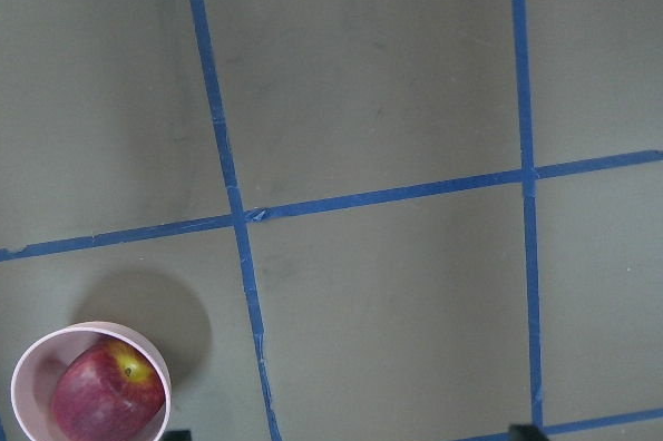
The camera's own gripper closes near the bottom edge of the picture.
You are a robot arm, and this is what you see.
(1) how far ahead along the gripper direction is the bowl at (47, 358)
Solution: 238 millimetres
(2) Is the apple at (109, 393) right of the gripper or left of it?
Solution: left
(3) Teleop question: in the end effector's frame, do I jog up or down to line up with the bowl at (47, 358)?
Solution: down
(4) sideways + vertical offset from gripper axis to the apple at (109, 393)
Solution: left by 157 millimetres and down by 65 millimetres
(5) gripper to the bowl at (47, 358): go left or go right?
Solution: left
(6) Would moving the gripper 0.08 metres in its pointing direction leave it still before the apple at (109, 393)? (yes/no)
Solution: yes
